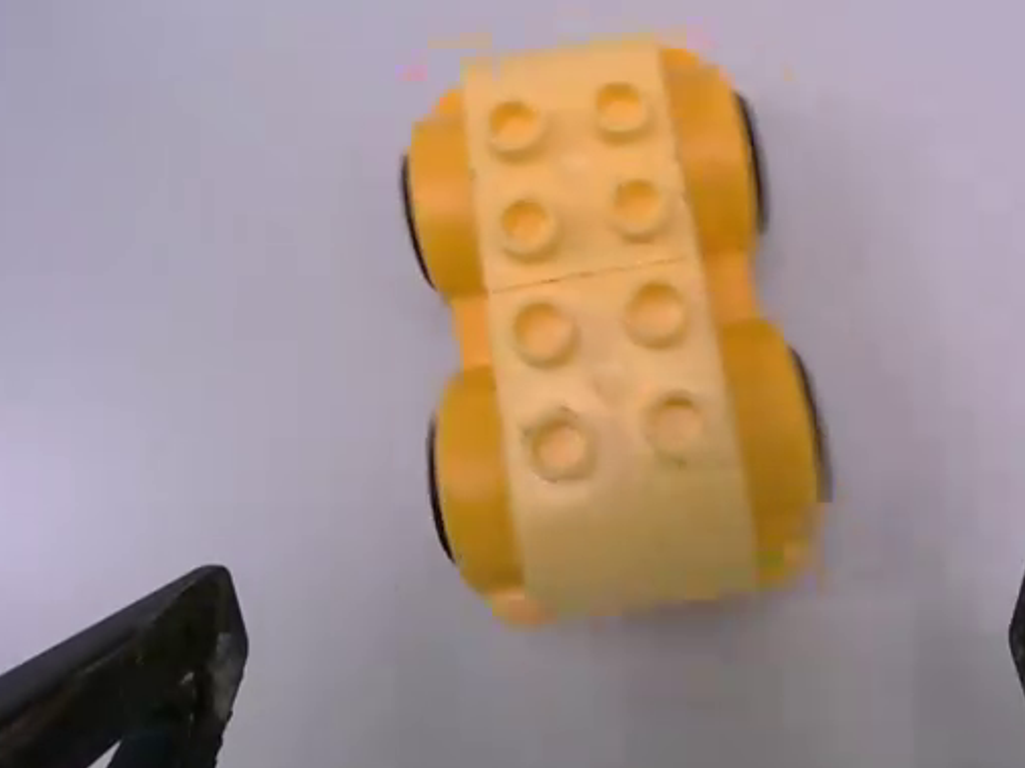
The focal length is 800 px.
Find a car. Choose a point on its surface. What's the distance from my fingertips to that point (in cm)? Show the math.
Where the fingertips would meet: pixel (630, 608), depth ~ 9.5 cm
Car: pixel (604, 331), depth ~ 11.2 cm
Ahead = object depth - fingertip depth = 11.2 - 9.5 = 1.7 cm
Right of the fingertips ~ -0.3 cm
Down from the fingertips ~ -3.3 cm
Distance = sqrt(ahead**2 + right**2 + down**2) = sqrt(1.7**2 + (-0.3)**2 + (-3.3)**2) = 3.7 cm
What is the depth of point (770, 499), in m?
0.114
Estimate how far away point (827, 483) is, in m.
0.142
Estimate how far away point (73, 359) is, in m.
0.159
